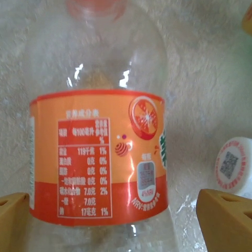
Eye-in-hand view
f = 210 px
Query: What side-to-side motion aligns the claw with the white-capped bottle seen at [250, 169]? Measure in mm.
Result: 59 to the right
